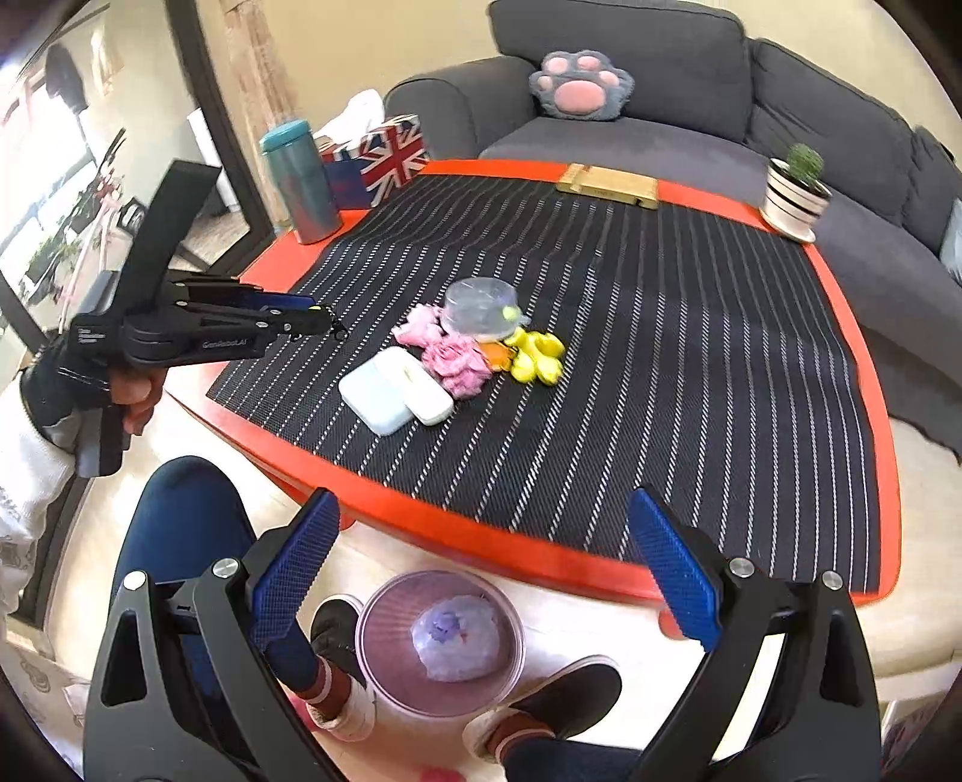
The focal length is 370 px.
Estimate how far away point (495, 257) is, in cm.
32.1
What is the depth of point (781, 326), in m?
0.25
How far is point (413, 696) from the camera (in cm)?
35.8
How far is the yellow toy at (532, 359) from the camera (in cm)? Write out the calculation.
True span: about 3.3 cm
Edges: (530, 381), (535, 332)
Span in the image = sqrt((535 - 530)^2 + (381 - 332)^2) = 49 px
Distance from the camera = focal length * true span / span in the image = 370 * 3.3 / 49 = 24.9 cm
